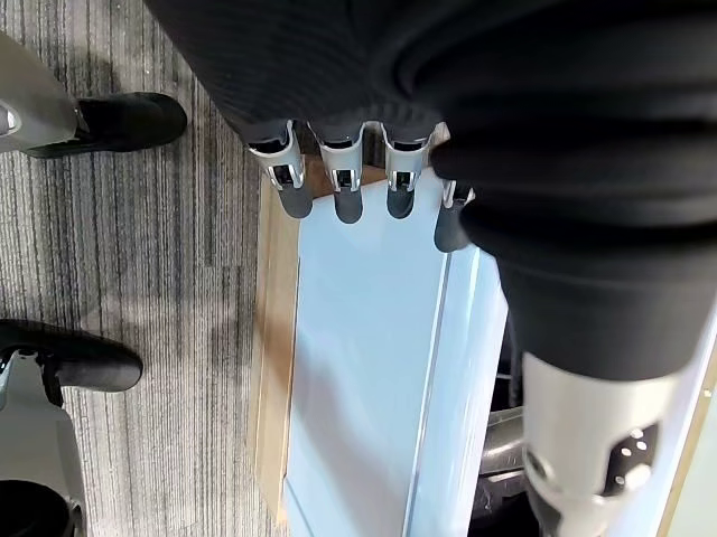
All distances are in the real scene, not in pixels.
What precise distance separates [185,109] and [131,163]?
0.346ft

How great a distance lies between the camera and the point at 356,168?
144 millimetres

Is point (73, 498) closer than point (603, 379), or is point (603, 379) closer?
point (603, 379)

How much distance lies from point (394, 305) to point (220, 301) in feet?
1.397

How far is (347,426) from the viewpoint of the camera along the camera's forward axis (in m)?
0.268

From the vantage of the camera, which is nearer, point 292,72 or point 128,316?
point 292,72

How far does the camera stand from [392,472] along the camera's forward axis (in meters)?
0.213

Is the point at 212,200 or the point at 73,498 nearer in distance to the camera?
the point at 73,498

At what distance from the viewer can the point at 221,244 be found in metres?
0.537

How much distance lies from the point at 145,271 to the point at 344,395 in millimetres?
400

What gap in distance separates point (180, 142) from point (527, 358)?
0.562 m

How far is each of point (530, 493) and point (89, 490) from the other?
70.3 cm

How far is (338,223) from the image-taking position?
291 millimetres

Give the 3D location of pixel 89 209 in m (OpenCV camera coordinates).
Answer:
(-0.372, -0.106, 0.471)

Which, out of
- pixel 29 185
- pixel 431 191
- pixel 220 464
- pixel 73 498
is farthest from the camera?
pixel 220 464

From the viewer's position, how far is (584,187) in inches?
1.83

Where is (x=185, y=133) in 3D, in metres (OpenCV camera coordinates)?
(-0.254, -0.218, 0.493)

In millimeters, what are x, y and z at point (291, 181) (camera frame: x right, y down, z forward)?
(-30, -44, 143)

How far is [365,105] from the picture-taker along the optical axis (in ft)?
0.238

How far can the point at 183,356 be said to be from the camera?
55.0cm

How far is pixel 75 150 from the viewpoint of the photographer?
431 millimetres

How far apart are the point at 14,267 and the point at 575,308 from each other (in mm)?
632

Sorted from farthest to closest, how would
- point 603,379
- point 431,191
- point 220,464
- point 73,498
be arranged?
point 220,464, point 73,498, point 431,191, point 603,379
